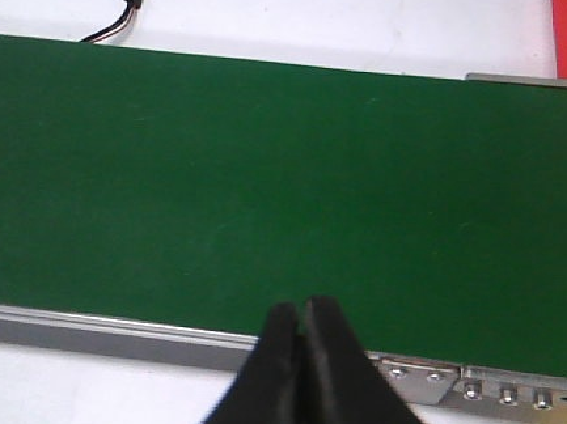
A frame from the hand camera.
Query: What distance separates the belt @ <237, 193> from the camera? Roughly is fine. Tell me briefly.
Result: It's about 31cm away.
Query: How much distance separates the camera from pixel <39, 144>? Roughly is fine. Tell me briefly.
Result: About 32cm.
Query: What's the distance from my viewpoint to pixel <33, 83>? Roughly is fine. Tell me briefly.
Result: 34cm or so.
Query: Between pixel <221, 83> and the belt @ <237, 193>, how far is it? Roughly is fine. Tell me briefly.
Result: Roughly 6cm in a straight line.
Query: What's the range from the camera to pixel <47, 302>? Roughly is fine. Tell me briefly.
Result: That's 29cm.
